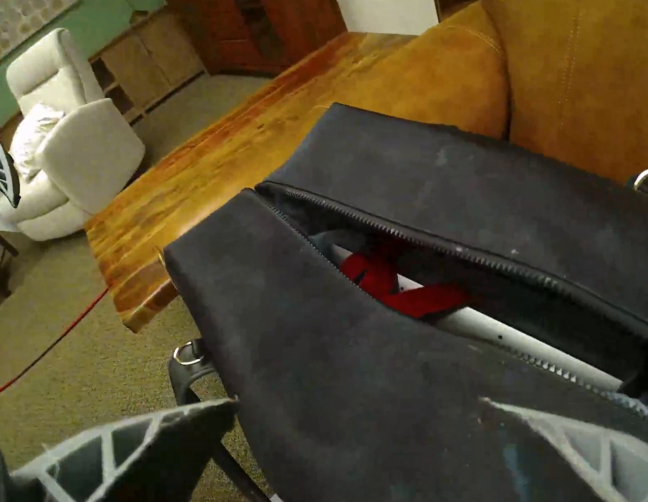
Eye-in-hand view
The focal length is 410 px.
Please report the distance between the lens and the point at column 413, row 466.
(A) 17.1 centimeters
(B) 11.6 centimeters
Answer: (A)
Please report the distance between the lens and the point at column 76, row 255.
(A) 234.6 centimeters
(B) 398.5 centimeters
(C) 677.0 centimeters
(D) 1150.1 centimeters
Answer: (A)
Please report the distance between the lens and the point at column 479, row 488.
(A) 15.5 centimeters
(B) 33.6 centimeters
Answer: (A)
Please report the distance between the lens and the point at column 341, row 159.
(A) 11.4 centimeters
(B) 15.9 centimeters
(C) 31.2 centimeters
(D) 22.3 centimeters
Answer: (C)
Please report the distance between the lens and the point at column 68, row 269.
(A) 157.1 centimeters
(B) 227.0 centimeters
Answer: (B)
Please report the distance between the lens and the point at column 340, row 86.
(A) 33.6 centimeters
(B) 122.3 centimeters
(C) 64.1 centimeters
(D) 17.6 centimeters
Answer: (B)
